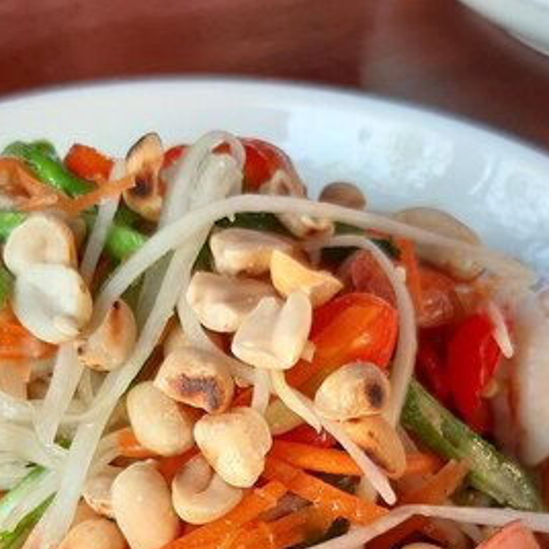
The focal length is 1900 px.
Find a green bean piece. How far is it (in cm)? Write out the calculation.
Position in the image: (468, 451)
Endpoints: (406, 398), (539, 509)
Size in pixels = sqrt((539 - 406)^2 + (509 - 398)^2) = 173 px
Physical size ≈ 3.2 cm
Depth = focal length * physical size / size in pixels = 1900 * 3.2 / 173 = 35.1 cm
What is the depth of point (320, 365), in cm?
33.5
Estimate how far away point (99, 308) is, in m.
0.341
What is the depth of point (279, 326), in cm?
32.2
